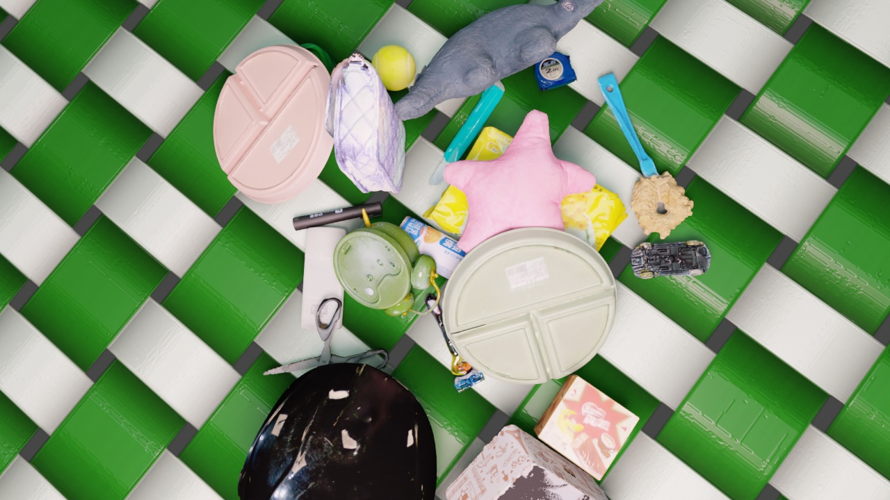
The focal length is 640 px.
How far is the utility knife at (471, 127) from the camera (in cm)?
93.9
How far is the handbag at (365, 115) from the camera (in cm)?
85.5
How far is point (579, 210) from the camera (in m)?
0.852
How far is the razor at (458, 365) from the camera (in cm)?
88.9
